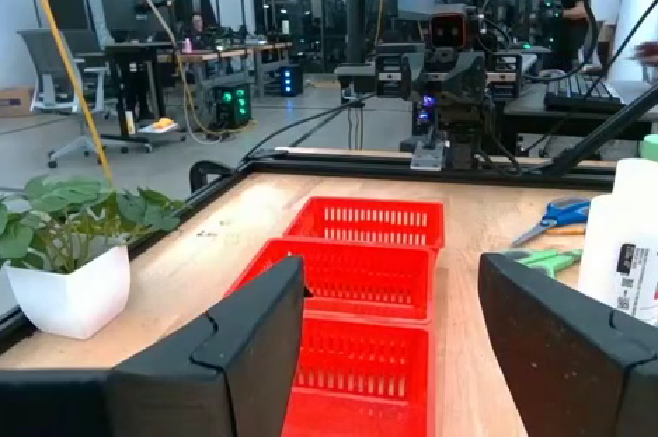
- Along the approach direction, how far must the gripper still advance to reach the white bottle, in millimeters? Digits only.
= 150
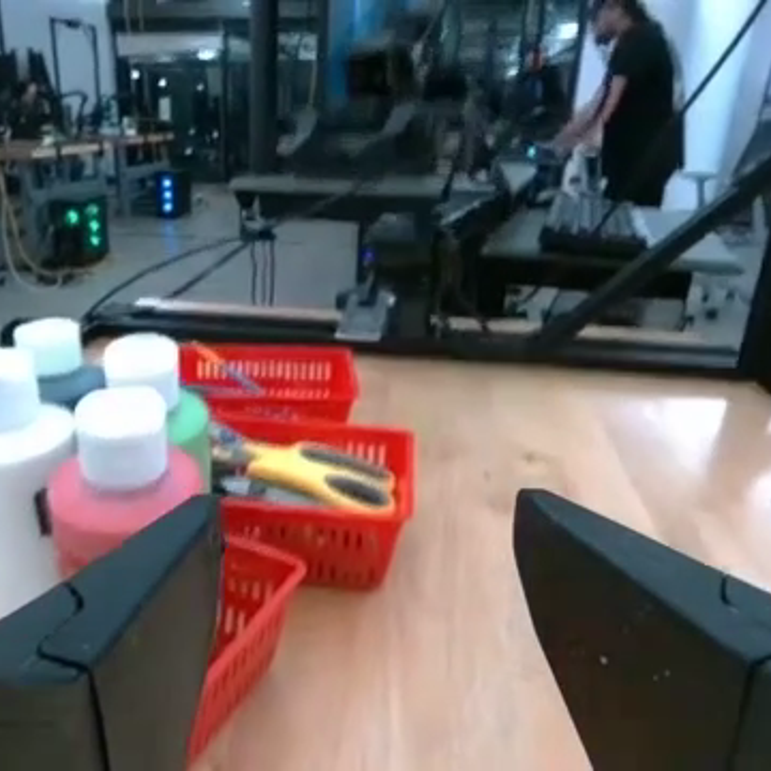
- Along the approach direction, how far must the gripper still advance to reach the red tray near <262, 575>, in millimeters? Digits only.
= 181
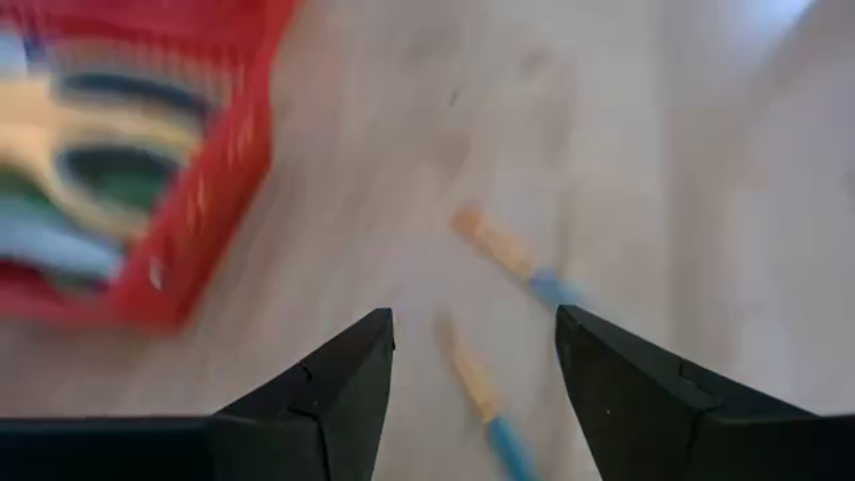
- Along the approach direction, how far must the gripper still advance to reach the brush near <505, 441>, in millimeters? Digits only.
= 22
